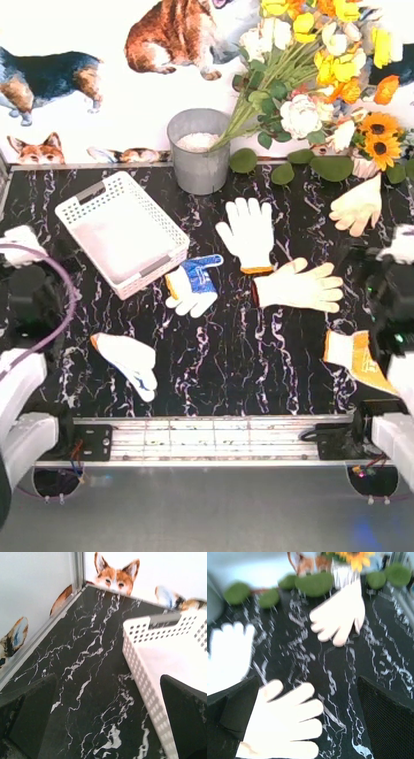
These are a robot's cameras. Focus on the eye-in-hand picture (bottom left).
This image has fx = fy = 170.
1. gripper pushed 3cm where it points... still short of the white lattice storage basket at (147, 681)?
Yes
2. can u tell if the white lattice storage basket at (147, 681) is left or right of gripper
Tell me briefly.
Should be right.
